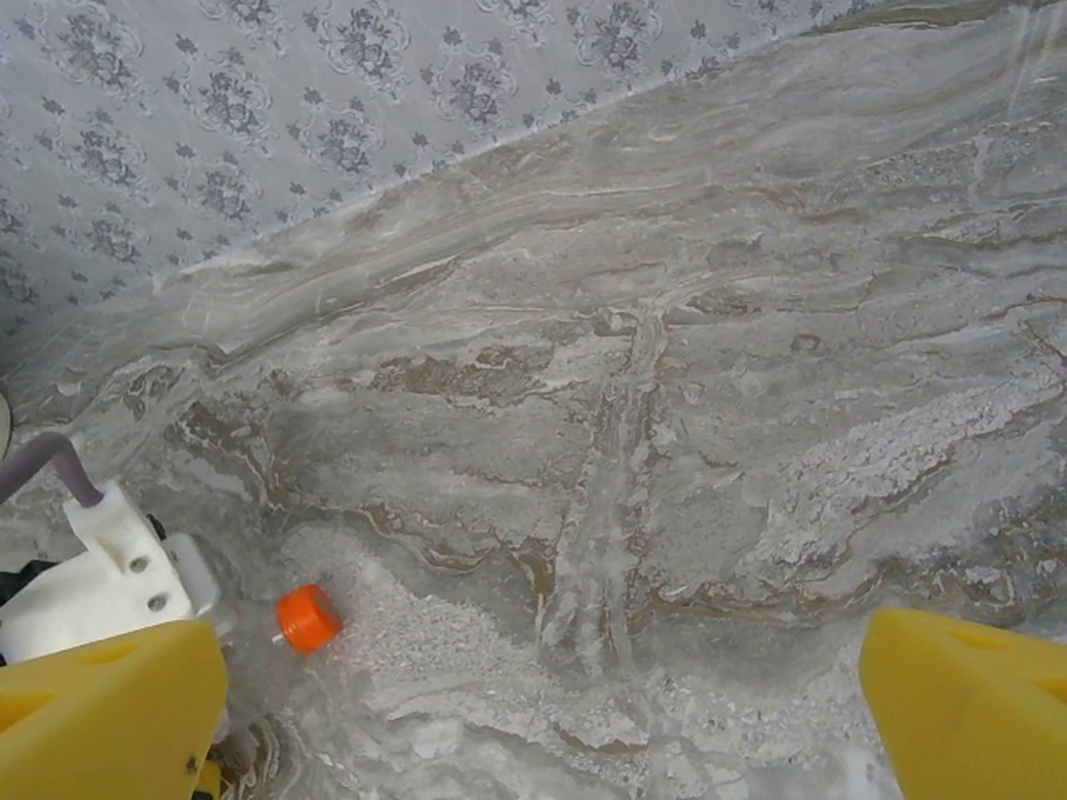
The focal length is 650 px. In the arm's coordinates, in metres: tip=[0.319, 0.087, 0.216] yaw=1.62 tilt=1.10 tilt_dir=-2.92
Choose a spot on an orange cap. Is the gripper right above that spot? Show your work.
Orange cap: pixel (307, 617)
Going straight down, the gripper lands at: (719, 784)
Gap right in the picture ≈ -0.173 m
Gap up in the picture ≈ 0.074 m
Picture right, in the arm's axes = (cos(yaw), sin(yaw)) = (cos(1.62), sin(1.62)) = (-0.049, 0.999)
Picture up, in the arm's axes = (-sin(yaw), cos(yaw)) = (-0.999, -0.049)
Move = gap right × picture right + gap up × picture up = -0.173 × (-0.049, 0.999) + 0.074 × (-0.999, -0.049) = (-0.065, -0.176) m
Goal = tip + move = (0.319, 0.087) + (-0.065, -0.176) = (0.254, -0.089) m
Length of the move = √((-0.065)² + (-0.176)²) = 0.188 m
Lined up (within 0.02 m)? 0.188 ≥ 0.02, so no
